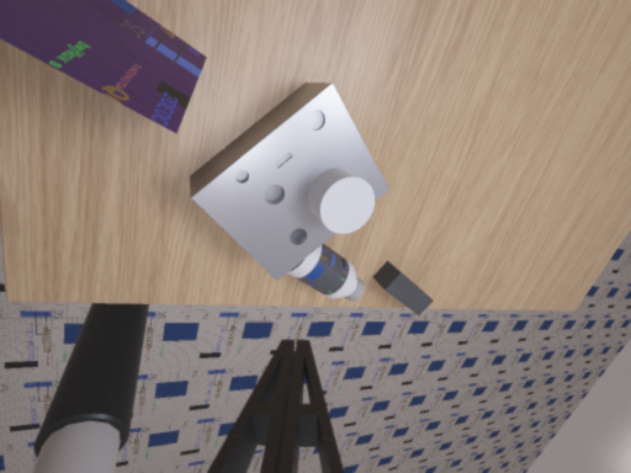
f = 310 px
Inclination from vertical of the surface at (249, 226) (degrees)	90°
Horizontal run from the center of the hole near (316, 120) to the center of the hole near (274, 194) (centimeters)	6.8 centimeters
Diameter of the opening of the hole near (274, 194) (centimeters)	1.8 centimeters
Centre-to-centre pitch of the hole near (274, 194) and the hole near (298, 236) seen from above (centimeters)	4.7 centimeters
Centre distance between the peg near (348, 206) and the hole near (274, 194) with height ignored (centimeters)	5.4 centimeters
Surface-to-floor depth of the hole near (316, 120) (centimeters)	0.5 centimeters
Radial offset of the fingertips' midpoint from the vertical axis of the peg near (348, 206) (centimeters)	8.8 centimeters
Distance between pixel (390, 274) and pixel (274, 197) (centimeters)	21.0 centimeters
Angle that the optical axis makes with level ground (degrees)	57°
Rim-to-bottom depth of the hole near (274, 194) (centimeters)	1.1 centimeters
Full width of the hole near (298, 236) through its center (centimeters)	1.7 centimeters
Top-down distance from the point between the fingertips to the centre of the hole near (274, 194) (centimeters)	3.4 centimeters
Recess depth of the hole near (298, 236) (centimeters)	1.5 centimeters
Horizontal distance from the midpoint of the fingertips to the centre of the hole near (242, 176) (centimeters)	1.7 centimeters
